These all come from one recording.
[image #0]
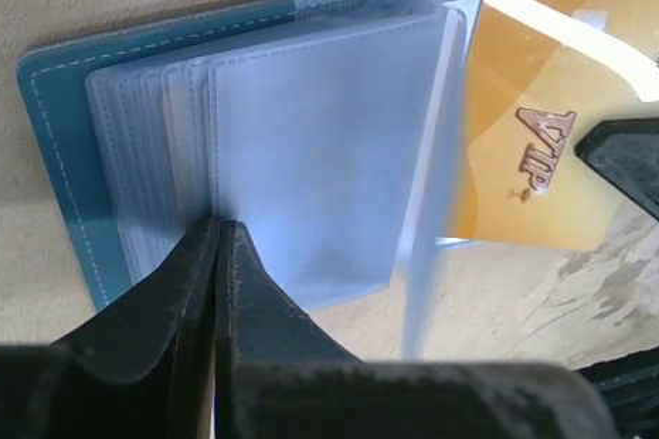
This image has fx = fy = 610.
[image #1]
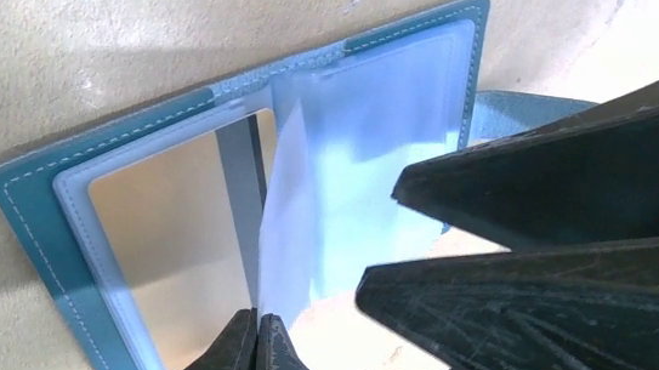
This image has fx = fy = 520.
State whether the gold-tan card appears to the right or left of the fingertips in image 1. left
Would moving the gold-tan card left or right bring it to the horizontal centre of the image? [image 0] left
